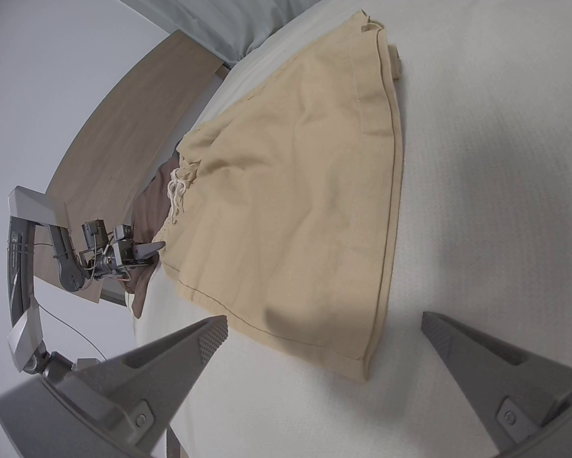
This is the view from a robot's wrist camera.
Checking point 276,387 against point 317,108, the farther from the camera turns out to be point 317,108.
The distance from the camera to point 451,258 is 66 mm.
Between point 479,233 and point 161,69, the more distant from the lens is point 161,69.
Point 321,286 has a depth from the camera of 111 mm.
